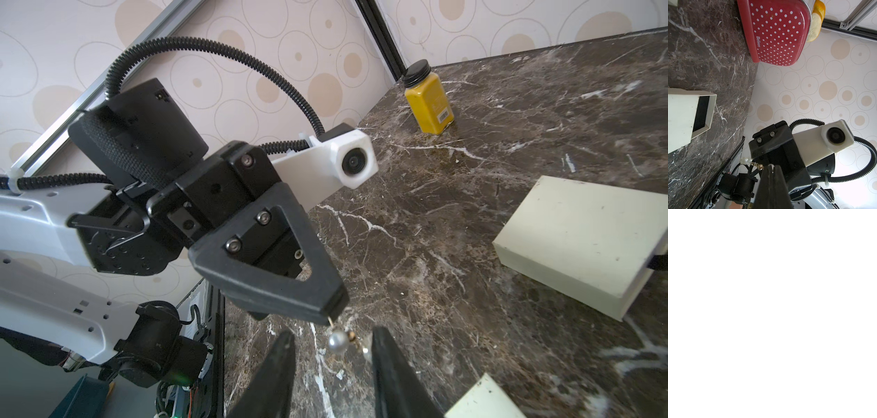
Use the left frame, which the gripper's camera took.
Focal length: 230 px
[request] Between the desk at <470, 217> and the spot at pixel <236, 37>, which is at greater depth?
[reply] the spot at pixel <236, 37>
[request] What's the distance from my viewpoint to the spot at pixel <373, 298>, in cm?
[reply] 29.4 centimetres
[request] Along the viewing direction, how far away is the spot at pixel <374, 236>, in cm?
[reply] 35.6 centimetres
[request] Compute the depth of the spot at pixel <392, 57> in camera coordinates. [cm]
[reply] 66.5 centimetres
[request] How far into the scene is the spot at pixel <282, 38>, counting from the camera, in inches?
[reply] 22.6 inches
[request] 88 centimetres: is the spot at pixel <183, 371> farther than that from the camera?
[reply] no
